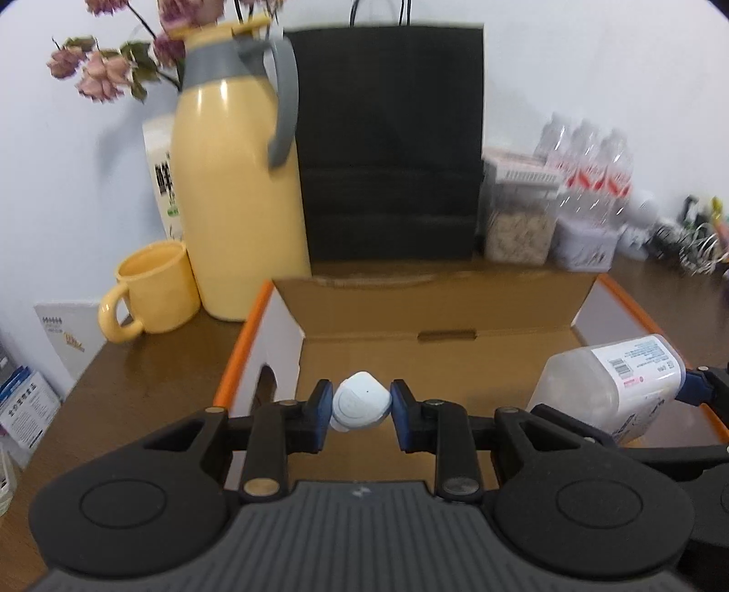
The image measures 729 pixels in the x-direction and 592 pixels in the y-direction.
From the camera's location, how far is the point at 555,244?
1.488 feet

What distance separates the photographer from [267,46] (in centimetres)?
22.0

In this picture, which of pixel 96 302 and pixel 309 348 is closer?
pixel 309 348

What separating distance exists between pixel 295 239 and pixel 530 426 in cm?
31.0

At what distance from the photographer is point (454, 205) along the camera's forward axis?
1.395ft

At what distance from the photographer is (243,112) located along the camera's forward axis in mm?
258

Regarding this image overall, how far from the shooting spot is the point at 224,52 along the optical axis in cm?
23.1

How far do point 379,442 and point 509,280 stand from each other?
182mm

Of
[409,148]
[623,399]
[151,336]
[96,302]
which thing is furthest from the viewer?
[96,302]

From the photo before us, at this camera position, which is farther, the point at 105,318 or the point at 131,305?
the point at 131,305

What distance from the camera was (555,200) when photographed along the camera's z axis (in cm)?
38.9

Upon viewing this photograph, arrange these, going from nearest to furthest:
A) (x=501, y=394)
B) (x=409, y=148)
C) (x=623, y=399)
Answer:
(x=623, y=399) < (x=501, y=394) < (x=409, y=148)

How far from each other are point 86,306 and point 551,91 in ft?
3.747

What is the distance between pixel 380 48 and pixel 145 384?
1.491ft

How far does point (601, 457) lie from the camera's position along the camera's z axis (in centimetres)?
5.8

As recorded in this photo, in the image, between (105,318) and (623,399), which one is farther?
(105,318)

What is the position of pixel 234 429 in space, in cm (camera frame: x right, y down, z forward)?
(-3.8, 3.7, 9.2)

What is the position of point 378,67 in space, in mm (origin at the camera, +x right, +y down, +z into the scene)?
(19, -287, 340)

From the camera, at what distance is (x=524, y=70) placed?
40.0cm

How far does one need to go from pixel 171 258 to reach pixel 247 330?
0.214m

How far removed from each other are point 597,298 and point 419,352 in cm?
19.4

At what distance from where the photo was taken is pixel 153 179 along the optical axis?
1.132ft

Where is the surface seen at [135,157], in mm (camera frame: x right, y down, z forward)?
(-433, -279, 497)
